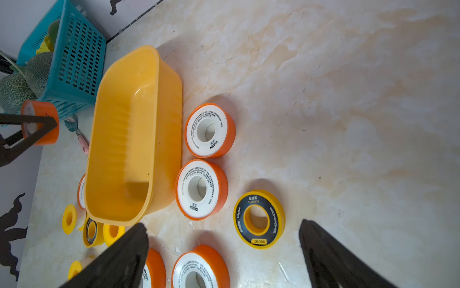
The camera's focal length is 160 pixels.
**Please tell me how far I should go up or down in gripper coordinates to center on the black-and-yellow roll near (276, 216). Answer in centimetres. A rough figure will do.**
6cm down

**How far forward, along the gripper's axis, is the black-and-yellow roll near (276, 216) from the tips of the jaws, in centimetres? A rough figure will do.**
approx. 6cm

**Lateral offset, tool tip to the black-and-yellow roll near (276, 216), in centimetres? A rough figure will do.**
5cm to the right

